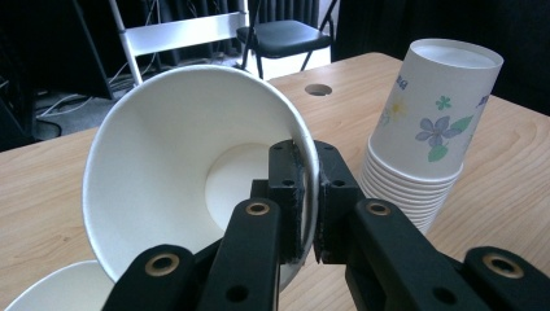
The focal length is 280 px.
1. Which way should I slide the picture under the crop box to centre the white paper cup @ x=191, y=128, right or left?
right
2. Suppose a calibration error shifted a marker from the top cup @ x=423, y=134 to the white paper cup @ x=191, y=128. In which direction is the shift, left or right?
left
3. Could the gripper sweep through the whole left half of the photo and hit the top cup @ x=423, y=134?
no
